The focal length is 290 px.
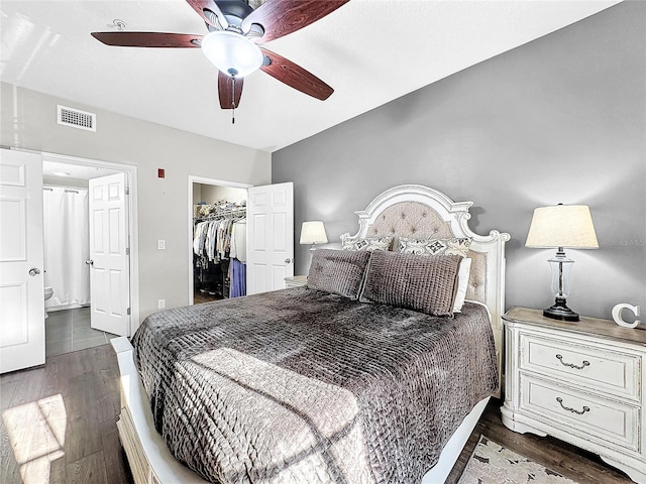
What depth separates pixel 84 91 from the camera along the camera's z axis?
8.85 feet

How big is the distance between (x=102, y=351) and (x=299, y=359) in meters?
3.02

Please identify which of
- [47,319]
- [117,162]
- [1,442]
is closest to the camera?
[1,442]

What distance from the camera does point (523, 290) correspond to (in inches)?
88.3

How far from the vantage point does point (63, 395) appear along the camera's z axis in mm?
2197

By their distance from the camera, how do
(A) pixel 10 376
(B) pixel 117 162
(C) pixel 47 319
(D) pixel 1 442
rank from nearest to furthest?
(D) pixel 1 442 → (A) pixel 10 376 → (B) pixel 117 162 → (C) pixel 47 319

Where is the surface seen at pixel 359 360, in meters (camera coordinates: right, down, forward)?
(0.14, 0.46, 1.13)

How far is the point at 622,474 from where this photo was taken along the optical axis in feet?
5.03

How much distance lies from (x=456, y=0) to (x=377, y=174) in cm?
159

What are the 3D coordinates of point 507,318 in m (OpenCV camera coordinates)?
(1.22, 0.50, 1.91)

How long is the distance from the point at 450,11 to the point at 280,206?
275 cm

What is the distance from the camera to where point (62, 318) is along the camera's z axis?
428 centimetres

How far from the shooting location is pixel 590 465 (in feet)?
5.24

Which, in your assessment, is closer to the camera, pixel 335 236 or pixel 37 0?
pixel 37 0

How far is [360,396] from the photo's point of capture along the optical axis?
3.01 feet

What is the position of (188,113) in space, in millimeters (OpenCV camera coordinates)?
(-1489, -1423, 3199)

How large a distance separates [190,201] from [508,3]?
142 inches

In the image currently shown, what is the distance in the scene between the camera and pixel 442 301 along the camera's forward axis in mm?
1804

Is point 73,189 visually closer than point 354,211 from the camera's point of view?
No

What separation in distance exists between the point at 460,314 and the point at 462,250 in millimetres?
573

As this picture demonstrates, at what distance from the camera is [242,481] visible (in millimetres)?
719

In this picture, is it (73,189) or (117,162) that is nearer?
(117,162)

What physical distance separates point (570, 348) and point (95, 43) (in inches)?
147
